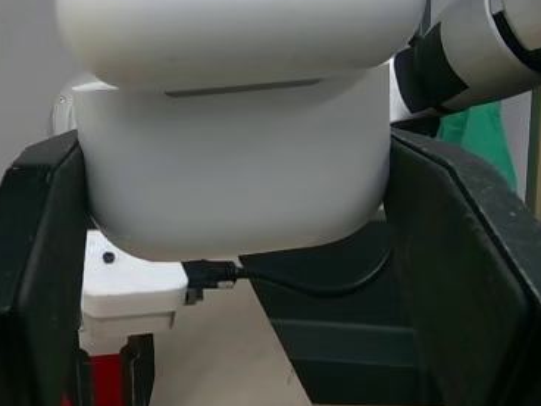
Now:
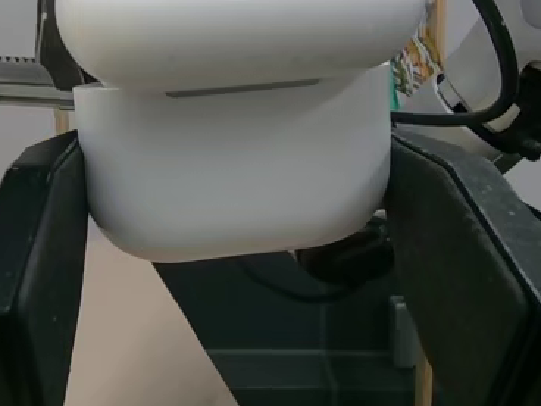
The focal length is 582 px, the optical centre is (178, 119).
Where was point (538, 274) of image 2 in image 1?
on the gripper
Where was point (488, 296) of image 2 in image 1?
on the gripper
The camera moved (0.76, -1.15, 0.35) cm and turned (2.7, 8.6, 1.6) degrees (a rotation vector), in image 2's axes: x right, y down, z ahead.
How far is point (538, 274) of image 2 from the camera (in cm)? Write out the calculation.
Match in image 1: it moves with the camera, so can't triangulate
Estimated depth ≈ 6.1 cm
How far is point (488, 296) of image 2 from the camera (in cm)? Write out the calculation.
Match in image 1: it moves with the camera, so can't triangulate
Estimated depth ≈ 6.5 cm
